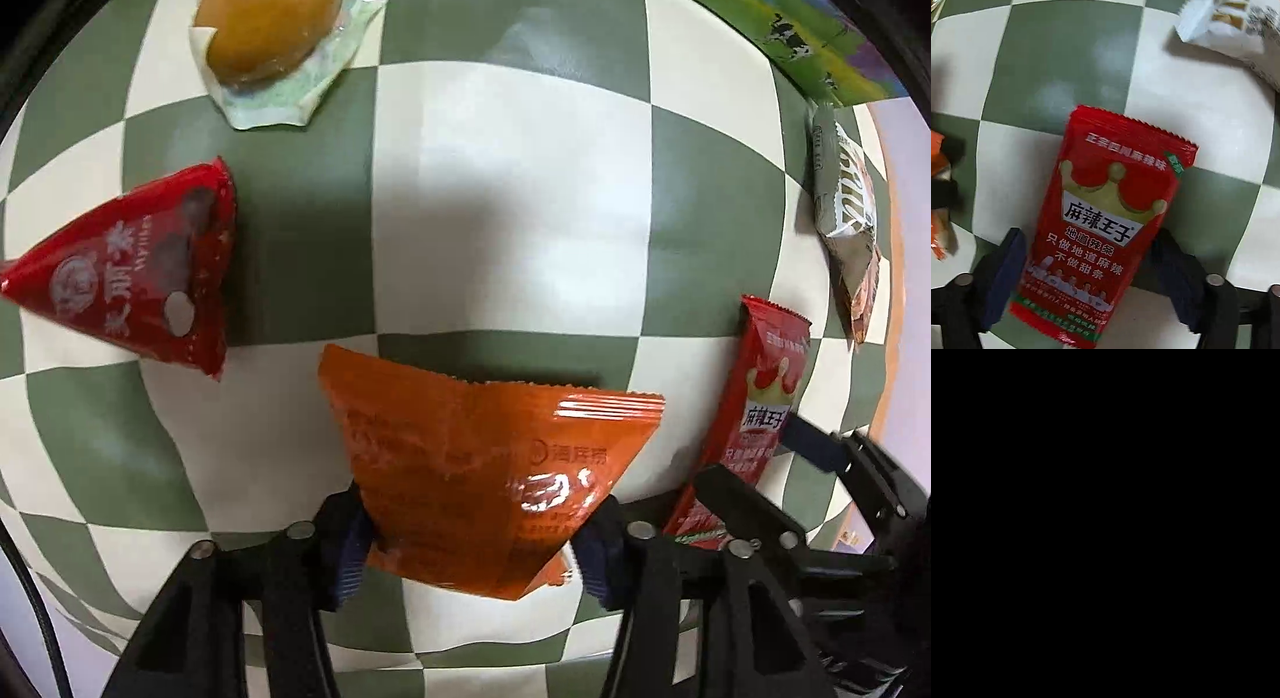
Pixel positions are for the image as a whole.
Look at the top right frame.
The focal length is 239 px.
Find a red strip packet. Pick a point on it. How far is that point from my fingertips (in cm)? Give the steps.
Where the fingertips would meet: pixel (1089, 235), depth ≈ 12.9 cm
Red strip packet: pixel (1109, 217), depth ≈ 9.0 cm
Ahead = object depth - fingertip depth = 9.0 - 12.9 = -3.9 cm
Right of the fingertips ≈ 0.7 cm
Down from the fingertips ≈ -1.8 cm
Straight-line distance = √(ahead² + right² + down²) = √((-3.9)² + 0.7² + (-1.8)²) = 4.4 cm
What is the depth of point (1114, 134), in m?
0.086
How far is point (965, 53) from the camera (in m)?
0.118
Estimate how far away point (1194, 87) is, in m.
0.092
